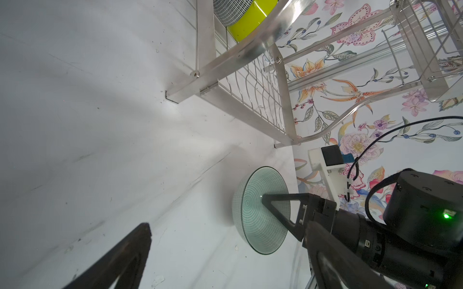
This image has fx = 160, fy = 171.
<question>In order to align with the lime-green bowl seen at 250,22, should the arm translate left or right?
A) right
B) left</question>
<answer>A)</answer>
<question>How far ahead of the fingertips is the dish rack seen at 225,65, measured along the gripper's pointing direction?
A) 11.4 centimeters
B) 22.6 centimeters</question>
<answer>A)</answer>
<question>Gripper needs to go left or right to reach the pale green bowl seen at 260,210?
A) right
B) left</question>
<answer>A)</answer>
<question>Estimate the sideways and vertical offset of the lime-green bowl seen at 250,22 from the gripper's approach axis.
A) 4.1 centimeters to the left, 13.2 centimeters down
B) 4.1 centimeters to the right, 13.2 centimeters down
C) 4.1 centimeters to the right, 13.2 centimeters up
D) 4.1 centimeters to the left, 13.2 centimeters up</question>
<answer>C)</answer>
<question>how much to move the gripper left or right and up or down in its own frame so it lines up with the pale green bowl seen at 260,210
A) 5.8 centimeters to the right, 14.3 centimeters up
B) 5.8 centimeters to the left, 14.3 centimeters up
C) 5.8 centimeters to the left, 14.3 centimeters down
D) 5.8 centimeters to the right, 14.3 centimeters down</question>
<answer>D)</answer>
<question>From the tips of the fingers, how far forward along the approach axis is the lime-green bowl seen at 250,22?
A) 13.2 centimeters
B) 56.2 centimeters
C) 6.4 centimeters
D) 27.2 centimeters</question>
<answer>D)</answer>
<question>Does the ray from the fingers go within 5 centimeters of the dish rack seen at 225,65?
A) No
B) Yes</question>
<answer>A)</answer>
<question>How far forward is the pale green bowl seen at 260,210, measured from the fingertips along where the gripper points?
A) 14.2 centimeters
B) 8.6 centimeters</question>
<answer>A)</answer>
